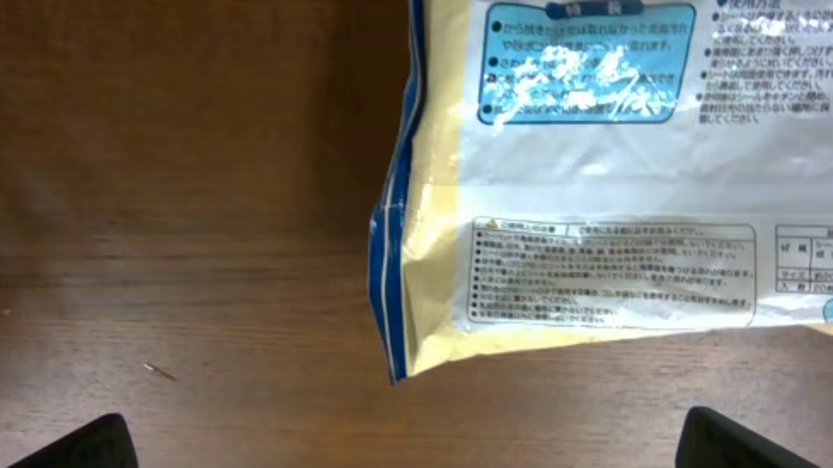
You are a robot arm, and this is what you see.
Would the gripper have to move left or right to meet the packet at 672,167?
Right
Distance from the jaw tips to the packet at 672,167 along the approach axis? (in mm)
About 89 mm
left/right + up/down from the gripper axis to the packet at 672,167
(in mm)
Right: 79 mm, up: 21 mm
